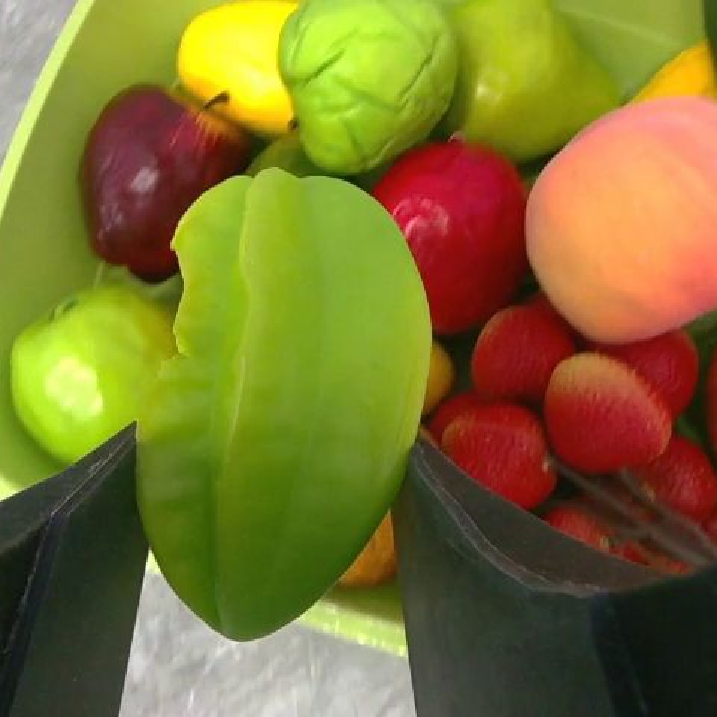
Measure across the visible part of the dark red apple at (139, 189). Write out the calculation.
Real span: about 7.8 cm
Edge pixels: (97, 253), (195, 107)
Span in pixels = sqrt((195 - 97)^2 + (253 - 107)^2) = 176 px
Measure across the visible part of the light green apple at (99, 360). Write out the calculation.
Real span: about 7.4 cm
Edge pixels: (19, 419), (168, 310)
Span in pixels = sqrt((168 - 19)^2 + (419 - 310)^2) = 185 px
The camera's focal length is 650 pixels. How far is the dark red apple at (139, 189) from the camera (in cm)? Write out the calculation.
Distance from the camera = focal length * real span / span in pixels = 650 * 7.8 / 176 = 28.8 cm
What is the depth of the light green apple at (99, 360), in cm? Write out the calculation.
Distance from the camera = focal length * real span / span in pixels = 650 * 7.4 / 185 = 26.0 cm
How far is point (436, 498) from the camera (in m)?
0.098
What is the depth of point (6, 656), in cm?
7.1
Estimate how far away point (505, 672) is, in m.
0.065
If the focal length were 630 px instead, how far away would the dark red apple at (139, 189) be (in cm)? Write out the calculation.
Distance from the camera = focal length * real span / span in pixels = 630 * 7.8 / 176 = 27.9 cm
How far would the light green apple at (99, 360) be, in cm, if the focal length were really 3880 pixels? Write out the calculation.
Distance from the camera = focal length * real span / span in pixels = 3880 * 7.4 / 185 = 155.2 cm
